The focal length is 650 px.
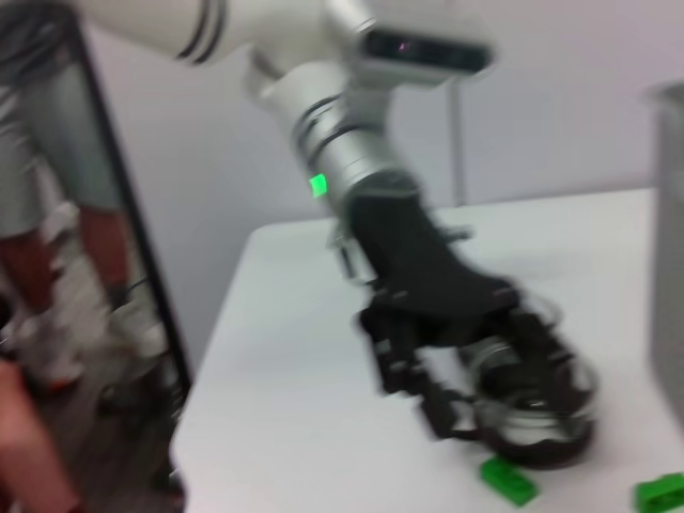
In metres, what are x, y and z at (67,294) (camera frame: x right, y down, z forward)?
(-0.997, 0.124, 2.321)

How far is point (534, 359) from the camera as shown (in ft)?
1.153

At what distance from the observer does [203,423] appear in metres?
0.461

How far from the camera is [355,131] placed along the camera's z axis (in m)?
0.395

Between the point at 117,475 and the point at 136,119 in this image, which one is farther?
the point at 117,475

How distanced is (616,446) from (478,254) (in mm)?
278

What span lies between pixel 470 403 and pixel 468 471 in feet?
0.131

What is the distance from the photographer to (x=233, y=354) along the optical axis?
53.6 cm

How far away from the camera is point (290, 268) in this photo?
665 millimetres

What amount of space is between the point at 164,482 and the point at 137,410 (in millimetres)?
235

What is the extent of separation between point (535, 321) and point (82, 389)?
166.9cm

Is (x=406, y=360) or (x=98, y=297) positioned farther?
(x=98, y=297)

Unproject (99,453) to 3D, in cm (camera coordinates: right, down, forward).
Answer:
(-58.0, 45.3, 152.5)

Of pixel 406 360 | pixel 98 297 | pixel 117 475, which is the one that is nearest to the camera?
pixel 406 360

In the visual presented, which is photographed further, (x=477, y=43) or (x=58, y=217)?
(x=58, y=217)

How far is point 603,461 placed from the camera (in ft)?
1.267

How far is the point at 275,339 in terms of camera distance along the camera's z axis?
0.549 metres

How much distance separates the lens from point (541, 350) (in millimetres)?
350

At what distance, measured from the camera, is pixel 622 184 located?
76.1cm

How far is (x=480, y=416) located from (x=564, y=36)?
46.9 centimetres

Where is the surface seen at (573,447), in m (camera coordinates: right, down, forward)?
(0.127, 0.106, 0.369)

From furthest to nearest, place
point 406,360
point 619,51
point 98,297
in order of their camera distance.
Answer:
1. point 98,297
2. point 619,51
3. point 406,360

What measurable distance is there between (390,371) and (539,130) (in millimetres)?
485
